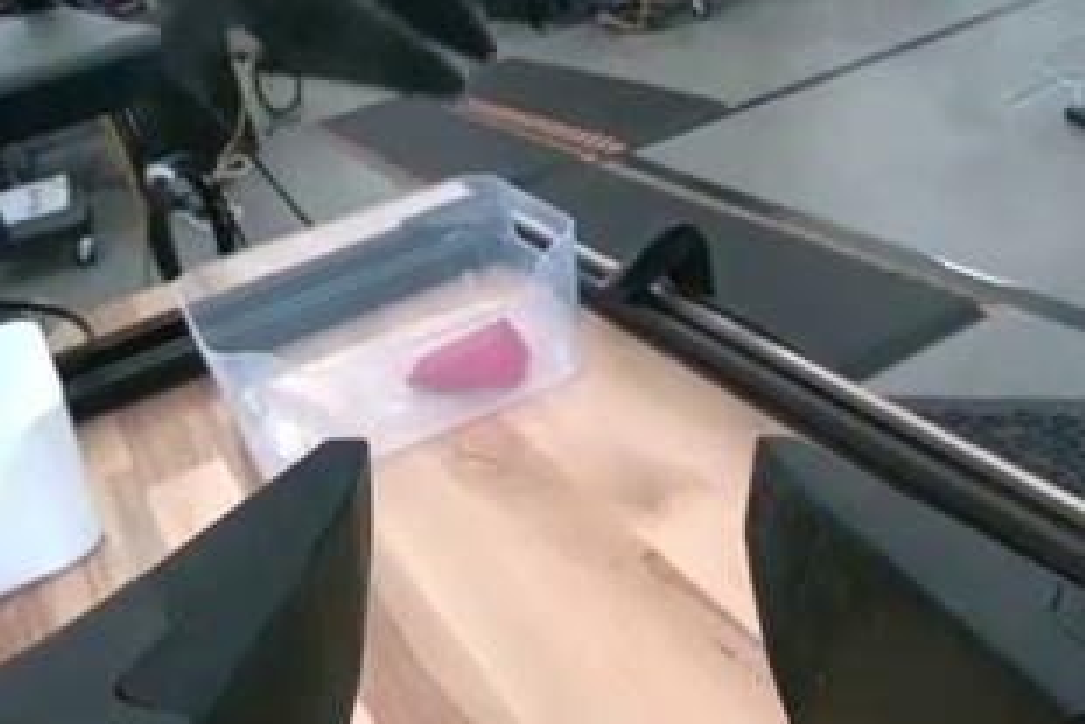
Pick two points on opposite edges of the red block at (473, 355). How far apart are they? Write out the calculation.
Actual size: about 5.8 cm
Edge pixels: (421, 355), (530, 355)
Size in pixels = 530 - 421 = 109 px
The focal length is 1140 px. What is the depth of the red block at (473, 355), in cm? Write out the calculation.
Depth = focal length * actual size / size in pixels = 1140 * 5.8 / 109 = 60.7 cm
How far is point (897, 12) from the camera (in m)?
4.307
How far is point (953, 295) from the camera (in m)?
2.346
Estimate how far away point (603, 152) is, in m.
3.550
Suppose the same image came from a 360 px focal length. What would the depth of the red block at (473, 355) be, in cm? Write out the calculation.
Depth = focal length * actual size / size in pixels = 360 * 5.8 / 109 = 19.2 cm
